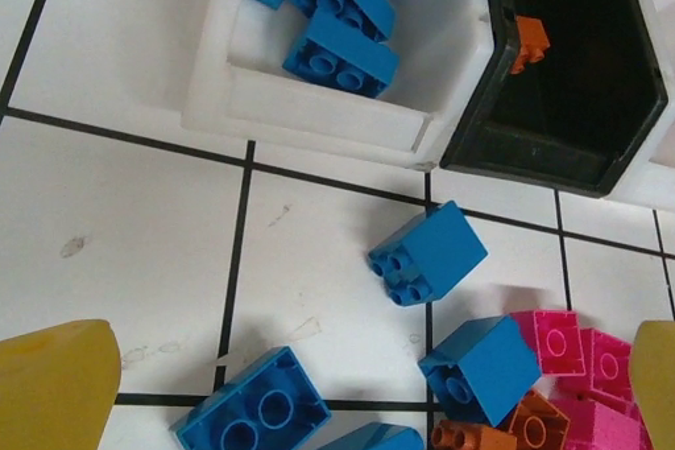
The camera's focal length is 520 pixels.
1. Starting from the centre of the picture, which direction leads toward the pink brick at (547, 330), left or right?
right
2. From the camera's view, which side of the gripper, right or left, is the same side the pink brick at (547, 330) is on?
right
